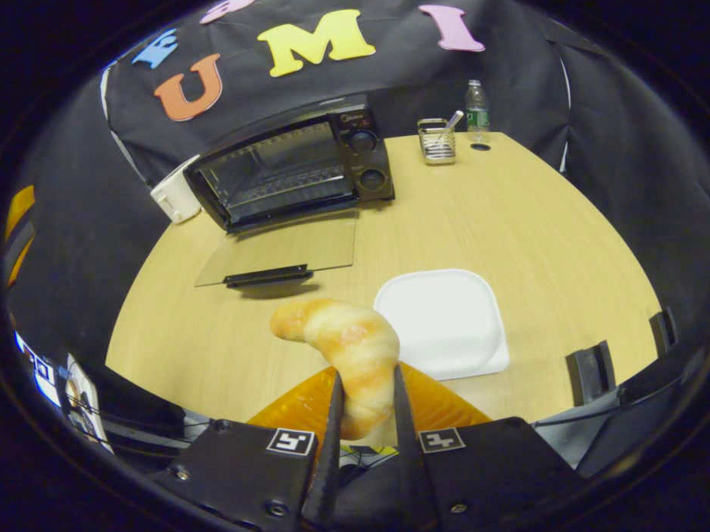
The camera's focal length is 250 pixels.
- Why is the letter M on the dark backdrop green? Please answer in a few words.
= The letter M is yellow, not green.
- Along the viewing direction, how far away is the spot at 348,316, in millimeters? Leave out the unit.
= 135
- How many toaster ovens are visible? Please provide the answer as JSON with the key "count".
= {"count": 1}
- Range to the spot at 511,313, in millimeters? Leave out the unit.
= 240
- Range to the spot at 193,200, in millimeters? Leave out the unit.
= 599
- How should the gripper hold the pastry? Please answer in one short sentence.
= It should grip the pastry gently so that it is not crushed.
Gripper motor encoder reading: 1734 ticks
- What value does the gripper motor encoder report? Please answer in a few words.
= 1734 ticks
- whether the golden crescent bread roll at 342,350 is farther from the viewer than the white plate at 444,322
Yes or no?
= No
